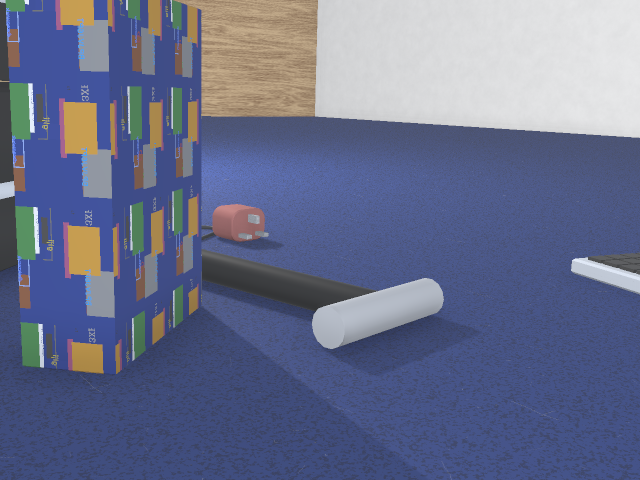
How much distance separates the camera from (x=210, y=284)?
626 mm

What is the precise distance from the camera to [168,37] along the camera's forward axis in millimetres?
468

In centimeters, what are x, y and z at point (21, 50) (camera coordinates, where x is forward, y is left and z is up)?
(39.8, 15.4, 9.8)

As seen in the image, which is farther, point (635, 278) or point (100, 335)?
point (635, 278)

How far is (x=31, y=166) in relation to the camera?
1.342 ft

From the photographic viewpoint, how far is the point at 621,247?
2.738ft

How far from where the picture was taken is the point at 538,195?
126.2cm

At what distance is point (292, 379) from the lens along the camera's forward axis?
42.5 centimetres

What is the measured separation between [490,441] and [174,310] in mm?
236

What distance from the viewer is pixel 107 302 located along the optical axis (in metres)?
0.416

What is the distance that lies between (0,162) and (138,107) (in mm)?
237

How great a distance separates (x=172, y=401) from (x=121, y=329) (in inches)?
2.35

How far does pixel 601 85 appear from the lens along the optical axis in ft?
11.425

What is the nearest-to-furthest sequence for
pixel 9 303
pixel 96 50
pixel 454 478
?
pixel 454 478 → pixel 96 50 → pixel 9 303

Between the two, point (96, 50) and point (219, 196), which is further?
point (219, 196)

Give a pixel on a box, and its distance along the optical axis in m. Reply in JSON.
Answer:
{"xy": [105, 176], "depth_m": 0.403}

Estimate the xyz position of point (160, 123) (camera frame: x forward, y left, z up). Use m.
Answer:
(0.464, 0.096, 0.070)

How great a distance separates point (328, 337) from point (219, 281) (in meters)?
0.159
